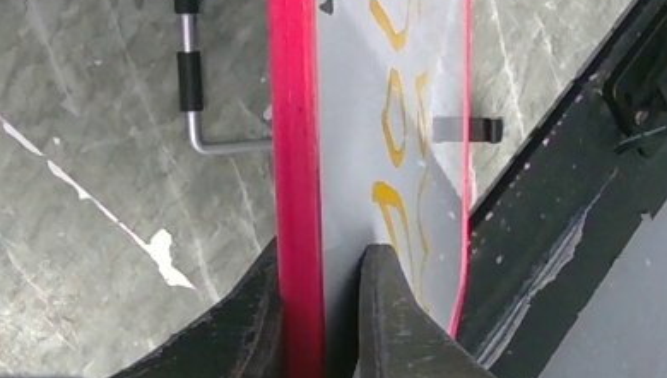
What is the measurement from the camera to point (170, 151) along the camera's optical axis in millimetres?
331

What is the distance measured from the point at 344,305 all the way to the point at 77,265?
230 millimetres

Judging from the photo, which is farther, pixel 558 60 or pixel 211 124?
pixel 558 60

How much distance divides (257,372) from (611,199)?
1.477ft

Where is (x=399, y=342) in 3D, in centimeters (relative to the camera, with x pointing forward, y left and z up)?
(9.3, -0.8, -1.9)

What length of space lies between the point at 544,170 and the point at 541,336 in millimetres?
108

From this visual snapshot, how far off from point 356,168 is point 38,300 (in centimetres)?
22.9

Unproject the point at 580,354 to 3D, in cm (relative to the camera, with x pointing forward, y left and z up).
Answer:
(50.2, -17.0, -11.4)

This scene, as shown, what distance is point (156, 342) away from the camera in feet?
1.128

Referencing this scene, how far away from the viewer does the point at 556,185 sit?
46.1cm

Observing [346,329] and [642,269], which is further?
[642,269]

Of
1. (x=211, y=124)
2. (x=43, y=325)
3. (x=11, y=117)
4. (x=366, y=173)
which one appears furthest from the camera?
(x=211, y=124)

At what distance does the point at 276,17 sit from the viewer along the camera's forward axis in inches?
3.94

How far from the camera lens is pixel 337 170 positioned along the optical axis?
0.116 metres

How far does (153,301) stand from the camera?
339 mm

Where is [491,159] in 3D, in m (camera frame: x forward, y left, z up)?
(0.432, -0.094, 0.017)

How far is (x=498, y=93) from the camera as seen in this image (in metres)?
0.427

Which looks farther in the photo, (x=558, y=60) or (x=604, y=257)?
(x=604, y=257)

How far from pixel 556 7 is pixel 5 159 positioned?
0.318 metres

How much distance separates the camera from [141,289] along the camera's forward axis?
0.336 meters

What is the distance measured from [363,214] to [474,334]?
33.0cm

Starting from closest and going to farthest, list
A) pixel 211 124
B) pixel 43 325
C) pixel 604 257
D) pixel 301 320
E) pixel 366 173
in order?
pixel 301 320 → pixel 366 173 → pixel 43 325 → pixel 211 124 → pixel 604 257

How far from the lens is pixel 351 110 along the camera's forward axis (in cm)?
12.5
